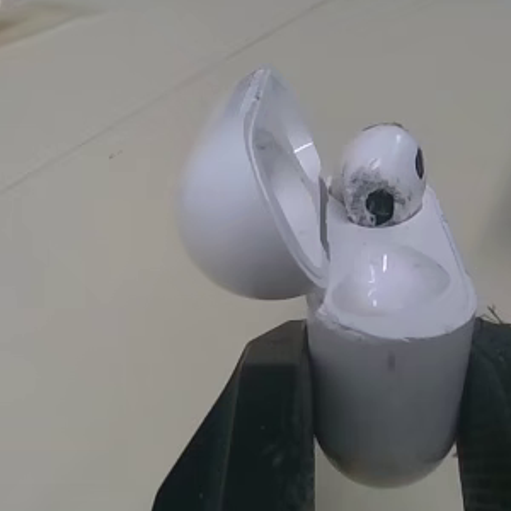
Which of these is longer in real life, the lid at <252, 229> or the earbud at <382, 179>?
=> The lid
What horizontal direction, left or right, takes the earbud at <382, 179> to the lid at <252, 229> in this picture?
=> Left
